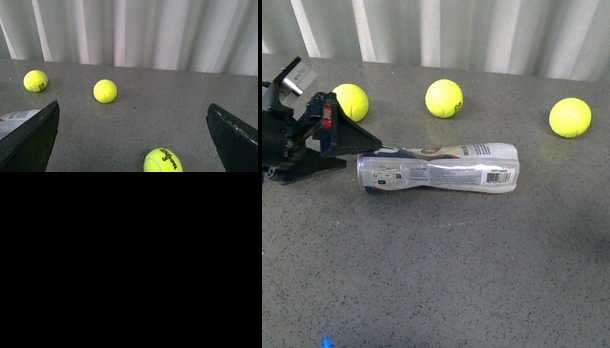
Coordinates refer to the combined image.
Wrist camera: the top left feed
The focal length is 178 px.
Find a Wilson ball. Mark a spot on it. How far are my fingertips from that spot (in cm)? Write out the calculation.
Where the fingertips would meet: pixel (129, 107), depth ≈ 10.0 cm
Wilson ball: pixel (163, 161), depth ≈ 30.7 cm
Forward = object depth - fingertip depth = 30.7 - 10.0 = 20.7 cm
Right of the fingertips ≈ 7.5 cm
Down from the fingertips ≈ 14.1 cm
Distance = √(forward² + right² + down²) = √(20.7² + 7.5² + 14.1²) = 26.1 cm
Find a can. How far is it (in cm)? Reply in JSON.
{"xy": [0, 122], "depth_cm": 36.9}
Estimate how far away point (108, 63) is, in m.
0.74
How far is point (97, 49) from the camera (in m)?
0.70
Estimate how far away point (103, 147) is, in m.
0.39
